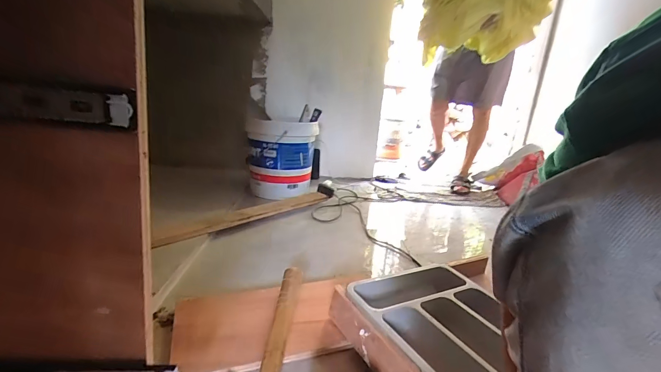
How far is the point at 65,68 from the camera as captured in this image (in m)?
0.31

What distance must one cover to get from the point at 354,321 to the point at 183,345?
291mm

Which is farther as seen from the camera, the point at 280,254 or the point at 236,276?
the point at 280,254

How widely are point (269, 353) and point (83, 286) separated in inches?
11.15

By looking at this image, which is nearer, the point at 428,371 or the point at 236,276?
the point at 428,371

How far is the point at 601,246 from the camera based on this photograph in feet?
0.38

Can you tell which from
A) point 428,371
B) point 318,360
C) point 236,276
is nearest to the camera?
point 428,371

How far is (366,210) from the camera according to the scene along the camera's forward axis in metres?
1.40

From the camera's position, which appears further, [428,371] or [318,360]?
[318,360]

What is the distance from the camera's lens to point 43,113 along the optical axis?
0.32m

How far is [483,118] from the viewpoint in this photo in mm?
1600

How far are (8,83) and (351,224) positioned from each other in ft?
3.21

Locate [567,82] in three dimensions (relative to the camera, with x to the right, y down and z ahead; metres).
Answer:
(1.099, -0.481, 1.529)

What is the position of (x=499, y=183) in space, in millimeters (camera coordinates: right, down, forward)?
(862, -14, 1684)

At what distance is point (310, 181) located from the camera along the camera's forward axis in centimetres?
144.9

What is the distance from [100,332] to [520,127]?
200.9cm

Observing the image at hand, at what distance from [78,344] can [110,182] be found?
0.21 m

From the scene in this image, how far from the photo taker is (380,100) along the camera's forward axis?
1.87 m

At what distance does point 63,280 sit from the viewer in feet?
1.24

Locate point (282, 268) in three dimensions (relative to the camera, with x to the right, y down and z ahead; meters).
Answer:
(-0.124, 0.212, 0.845)

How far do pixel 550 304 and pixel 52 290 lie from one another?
0.48 meters

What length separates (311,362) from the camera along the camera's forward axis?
1.844 feet

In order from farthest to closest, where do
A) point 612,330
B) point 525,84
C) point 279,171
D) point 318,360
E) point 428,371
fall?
point 525,84 → point 279,171 → point 318,360 → point 428,371 → point 612,330
